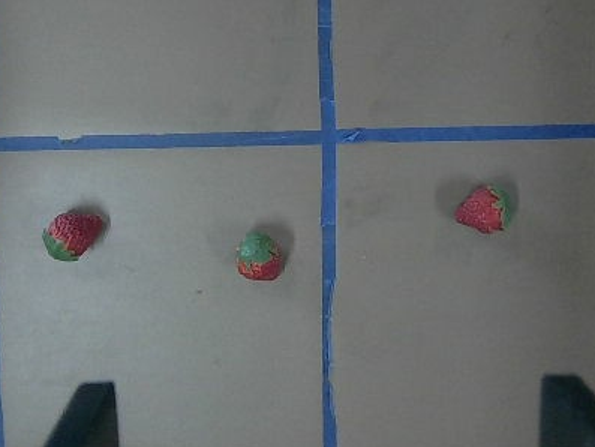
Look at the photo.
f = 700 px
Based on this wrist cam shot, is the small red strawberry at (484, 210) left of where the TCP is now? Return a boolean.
False
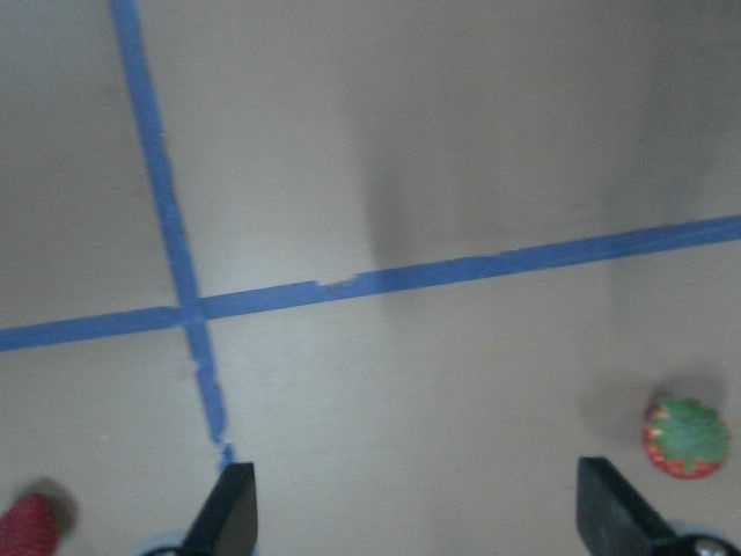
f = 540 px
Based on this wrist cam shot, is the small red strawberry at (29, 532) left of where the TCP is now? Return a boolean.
True
